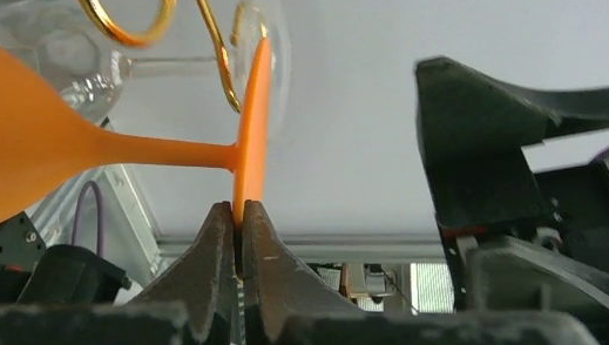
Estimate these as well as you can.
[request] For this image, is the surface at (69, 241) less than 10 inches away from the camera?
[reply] Nope.
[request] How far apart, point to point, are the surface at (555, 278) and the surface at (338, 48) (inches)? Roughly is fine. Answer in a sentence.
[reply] The vector from the surface at (555, 278) to the surface at (338, 48) has a length of 17 inches.
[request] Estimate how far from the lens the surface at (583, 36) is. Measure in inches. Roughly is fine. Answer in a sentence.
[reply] The image puts the surface at (583, 36) at a depth of 21 inches.
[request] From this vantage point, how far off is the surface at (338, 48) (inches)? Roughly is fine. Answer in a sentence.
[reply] Judging by eye, the surface at (338, 48) is 23 inches from the camera.
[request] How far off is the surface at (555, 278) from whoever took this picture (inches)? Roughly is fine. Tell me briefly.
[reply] The scene depth at the surface at (555, 278) is 7 inches.
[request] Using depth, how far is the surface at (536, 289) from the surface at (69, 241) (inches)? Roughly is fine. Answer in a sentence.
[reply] The vector from the surface at (536, 289) to the surface at (69, 241) has a length of 22 inches.
